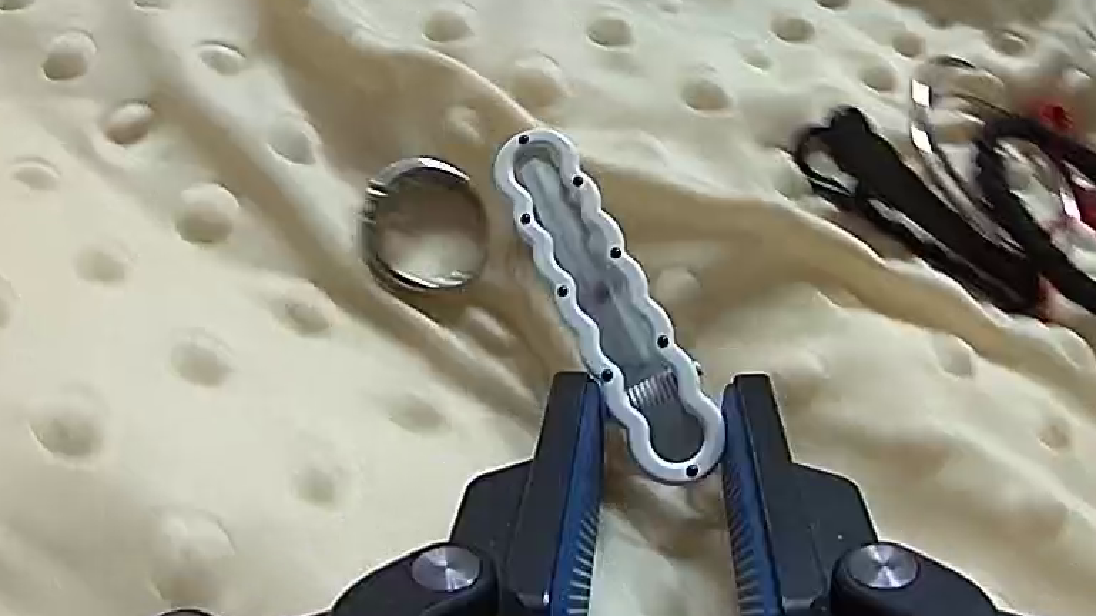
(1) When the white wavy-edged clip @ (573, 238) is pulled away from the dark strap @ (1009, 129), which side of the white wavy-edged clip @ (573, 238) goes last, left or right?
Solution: Right
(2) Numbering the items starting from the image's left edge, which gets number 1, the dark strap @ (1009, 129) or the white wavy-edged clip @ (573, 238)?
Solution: The white wavy-edged clip
